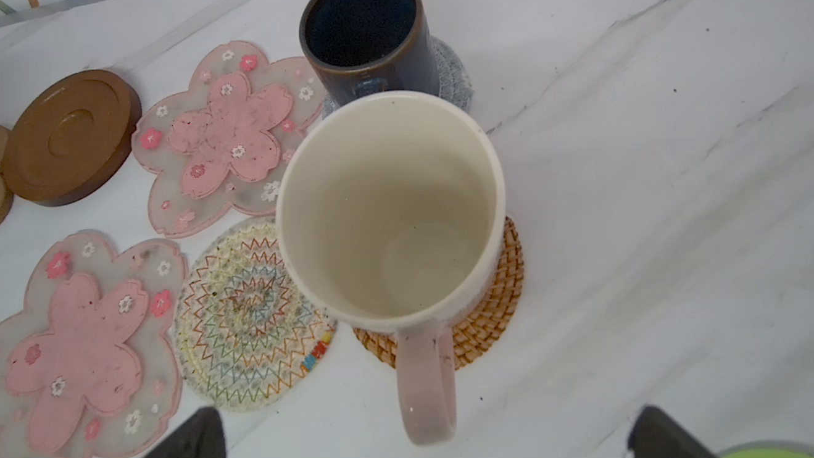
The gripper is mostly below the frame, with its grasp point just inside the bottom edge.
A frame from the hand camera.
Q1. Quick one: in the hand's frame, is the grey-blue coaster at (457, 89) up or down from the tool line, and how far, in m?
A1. 0.021 up

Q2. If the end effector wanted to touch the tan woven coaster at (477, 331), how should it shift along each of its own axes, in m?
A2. 0.031 to the right; 0.073 down; 0.104 forward

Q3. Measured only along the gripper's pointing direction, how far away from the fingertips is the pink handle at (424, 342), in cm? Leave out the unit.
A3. 4.2

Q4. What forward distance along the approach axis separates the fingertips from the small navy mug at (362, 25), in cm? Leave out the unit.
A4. 18.9

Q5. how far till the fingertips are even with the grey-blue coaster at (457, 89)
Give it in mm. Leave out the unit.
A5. 215

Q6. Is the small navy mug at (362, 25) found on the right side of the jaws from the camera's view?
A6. No

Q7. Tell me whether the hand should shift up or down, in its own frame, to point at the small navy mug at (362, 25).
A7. up

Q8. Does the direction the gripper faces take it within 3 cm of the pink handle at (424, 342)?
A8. Yes

